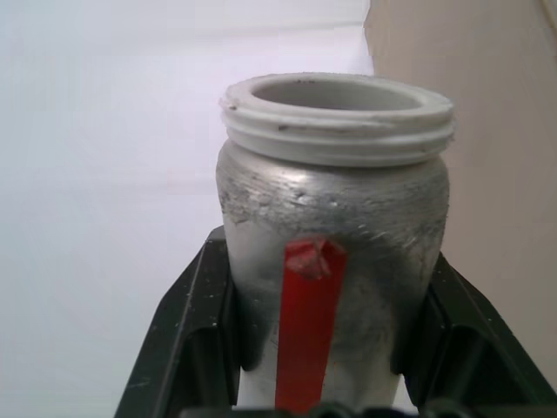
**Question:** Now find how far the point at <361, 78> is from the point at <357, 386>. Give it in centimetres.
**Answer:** 6.2

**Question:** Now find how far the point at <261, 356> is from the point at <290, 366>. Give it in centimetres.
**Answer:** 0.7

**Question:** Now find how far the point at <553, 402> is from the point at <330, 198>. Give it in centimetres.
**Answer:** 4.8

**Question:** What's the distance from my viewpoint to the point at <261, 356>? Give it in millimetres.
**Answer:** 69

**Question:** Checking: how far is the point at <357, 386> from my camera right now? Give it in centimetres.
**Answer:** 6.7

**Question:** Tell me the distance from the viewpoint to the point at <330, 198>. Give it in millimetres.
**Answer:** 53

